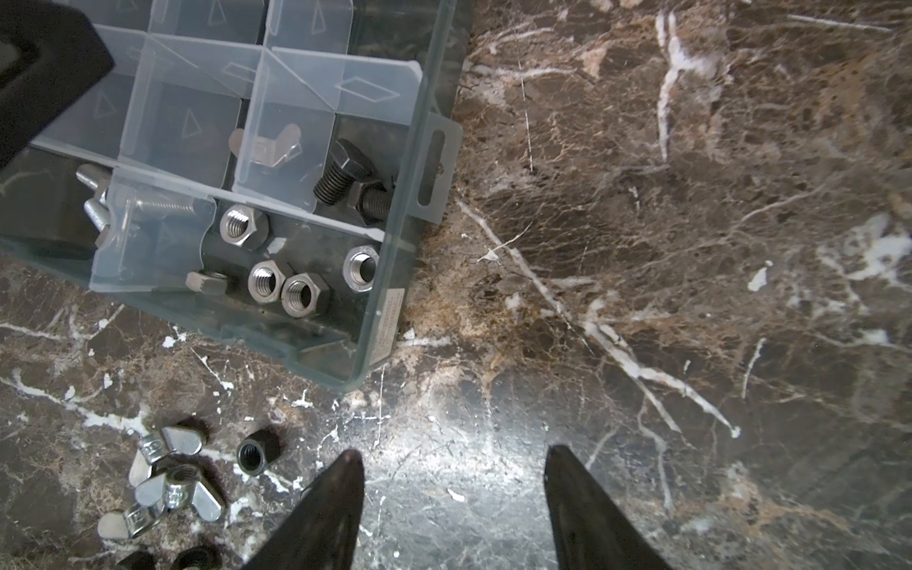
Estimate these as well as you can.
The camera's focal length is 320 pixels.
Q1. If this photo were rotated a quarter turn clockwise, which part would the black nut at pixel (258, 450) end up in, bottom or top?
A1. top

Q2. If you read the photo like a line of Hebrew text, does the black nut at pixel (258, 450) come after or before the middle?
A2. after

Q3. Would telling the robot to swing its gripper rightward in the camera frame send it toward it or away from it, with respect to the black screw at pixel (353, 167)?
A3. away from it

